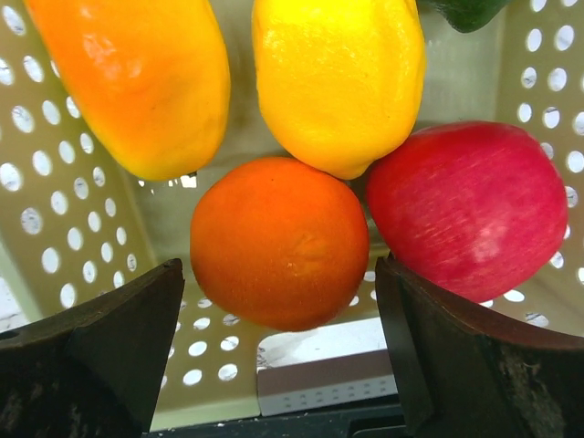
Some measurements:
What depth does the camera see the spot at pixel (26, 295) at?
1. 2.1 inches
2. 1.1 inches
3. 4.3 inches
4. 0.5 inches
3
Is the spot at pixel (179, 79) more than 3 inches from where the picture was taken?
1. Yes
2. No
1
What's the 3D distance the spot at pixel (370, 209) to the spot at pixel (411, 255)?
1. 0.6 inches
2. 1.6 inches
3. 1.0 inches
3
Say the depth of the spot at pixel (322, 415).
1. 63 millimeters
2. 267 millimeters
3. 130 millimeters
2
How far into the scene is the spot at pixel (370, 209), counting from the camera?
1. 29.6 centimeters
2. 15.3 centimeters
2
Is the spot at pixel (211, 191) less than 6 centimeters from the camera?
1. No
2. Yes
1
